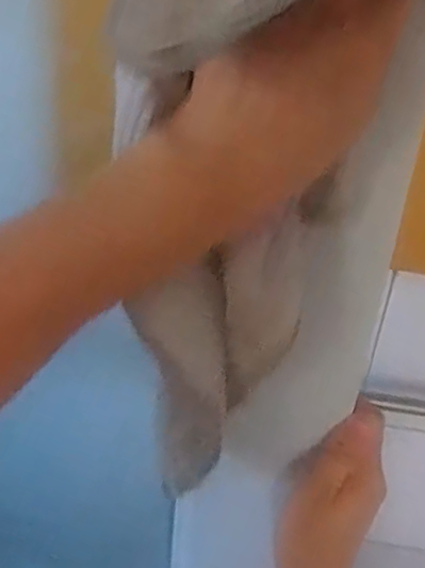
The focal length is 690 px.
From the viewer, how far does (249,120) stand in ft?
0.825

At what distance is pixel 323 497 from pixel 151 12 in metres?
0.282

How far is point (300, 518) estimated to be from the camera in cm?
39.3

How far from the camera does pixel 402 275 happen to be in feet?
1.608

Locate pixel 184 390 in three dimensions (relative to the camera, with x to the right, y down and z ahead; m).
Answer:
(-0.014, 0.056, 0.366)

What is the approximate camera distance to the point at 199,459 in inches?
14.96

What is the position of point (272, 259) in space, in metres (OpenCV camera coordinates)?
(0.028, -0.012, 0.315)

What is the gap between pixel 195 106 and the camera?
0.883 feet

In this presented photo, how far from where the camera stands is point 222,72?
25.8 cm

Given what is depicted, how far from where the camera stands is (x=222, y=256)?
32.4 centimetres

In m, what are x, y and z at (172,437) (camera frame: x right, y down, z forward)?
(-0.022, 0.085, 0.390)

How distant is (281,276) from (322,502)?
150mm

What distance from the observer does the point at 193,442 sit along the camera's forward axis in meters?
0.380

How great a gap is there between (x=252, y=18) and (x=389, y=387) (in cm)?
38.8

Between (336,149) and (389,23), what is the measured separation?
0.175ft

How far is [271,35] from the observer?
0.793ft
